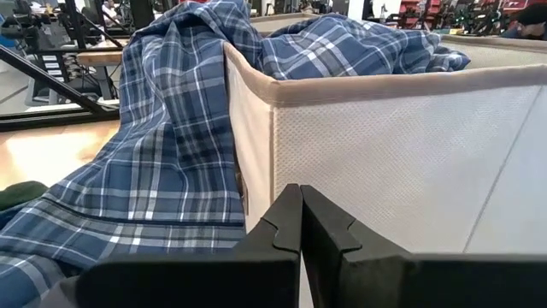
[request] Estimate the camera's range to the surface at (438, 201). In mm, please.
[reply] Around 157 millimetres.
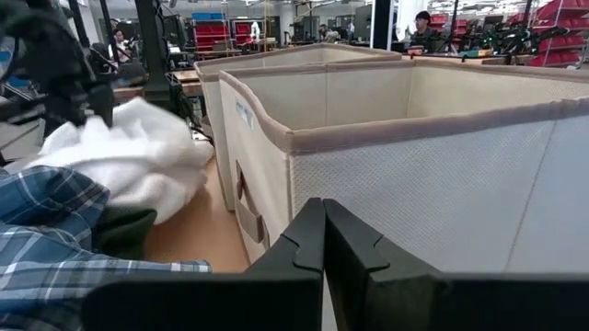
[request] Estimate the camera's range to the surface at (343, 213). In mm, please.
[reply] Around 89 millimetres.
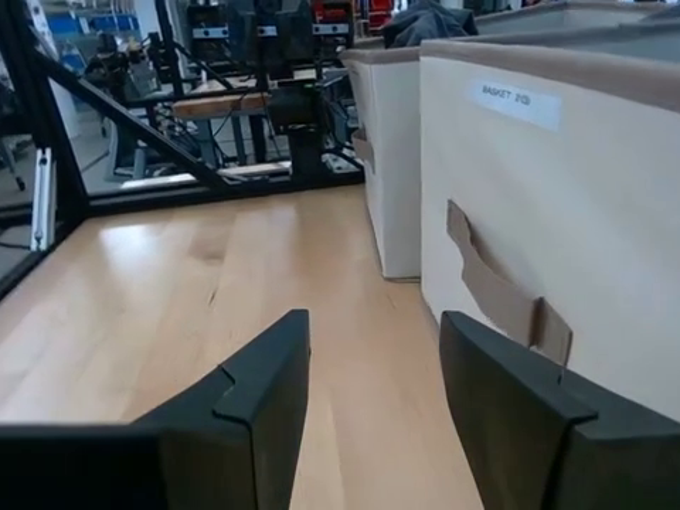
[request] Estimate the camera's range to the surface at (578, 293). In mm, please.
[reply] Around 167 millimetres.
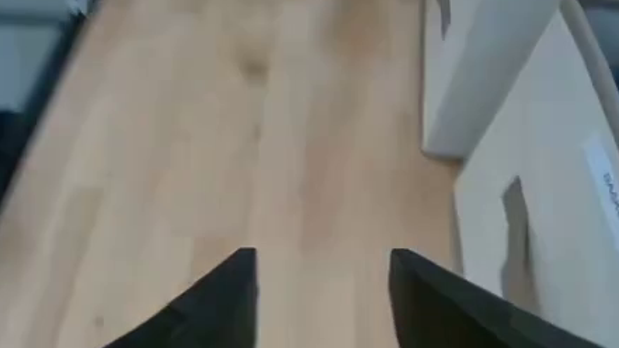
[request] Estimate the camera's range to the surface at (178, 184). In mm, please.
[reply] Around 442 millimetres.
